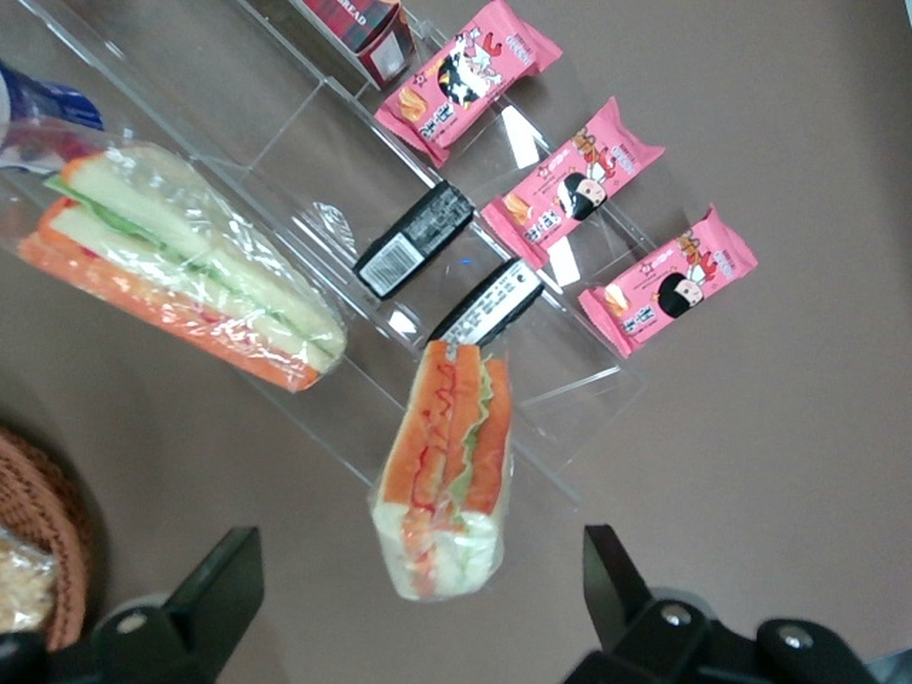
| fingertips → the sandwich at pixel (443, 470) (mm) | 66 |
